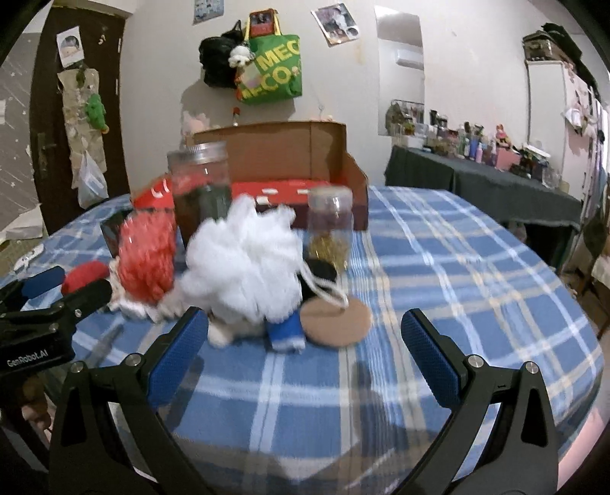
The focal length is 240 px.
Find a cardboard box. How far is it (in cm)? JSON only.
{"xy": [270, 152], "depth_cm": 50.4}
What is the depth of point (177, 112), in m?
1.17
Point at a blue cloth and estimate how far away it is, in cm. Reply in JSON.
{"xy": [320, 420], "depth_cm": 10.3}
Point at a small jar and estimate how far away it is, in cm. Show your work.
Pixel: (329, 219)
Edges: (307, 228), (352, 229)
Apparent size = √((352 - 307)² + (229 - 228)²) = 45 px
Real size ≈ 4.2 cm
Depth = focal length × real size / apparent size = 240 × 4.2 / 45 = 22.4 cm
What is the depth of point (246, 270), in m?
0.14
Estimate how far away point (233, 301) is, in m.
0.14
